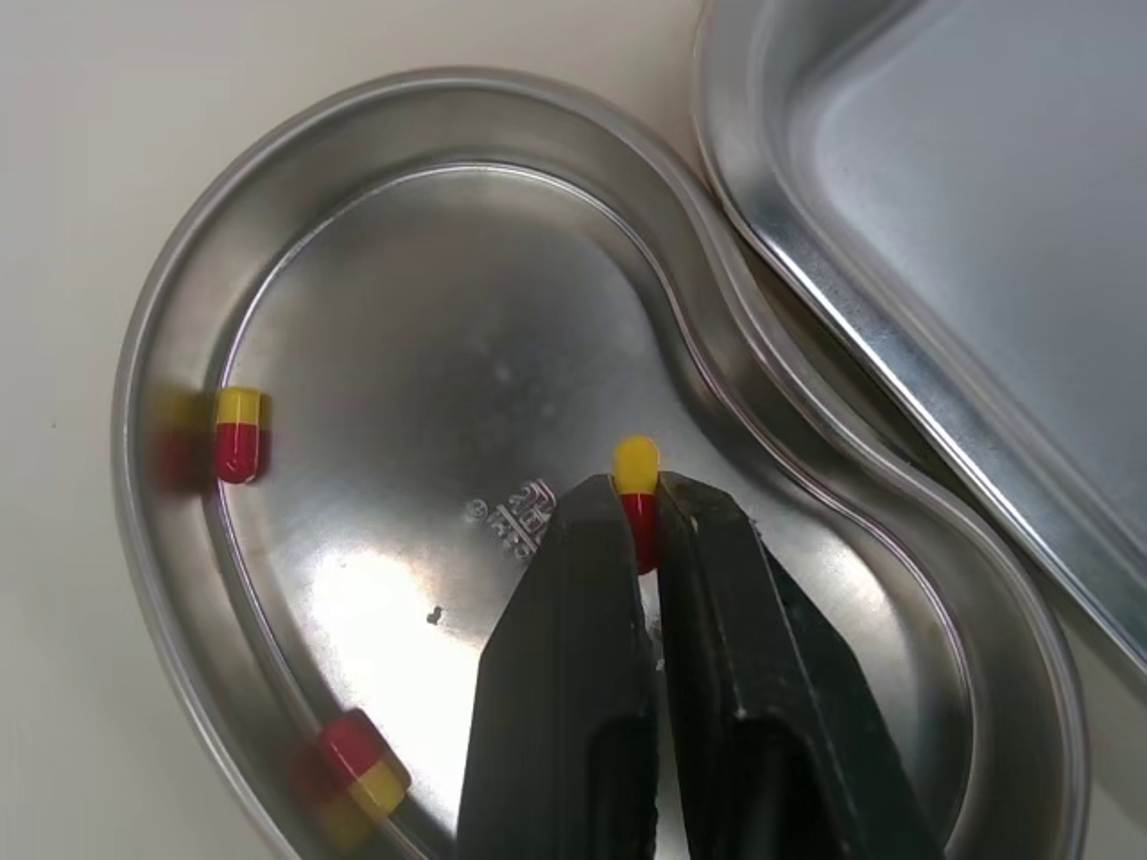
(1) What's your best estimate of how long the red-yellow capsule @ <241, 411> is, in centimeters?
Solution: It's about 1.7 centimeters long.
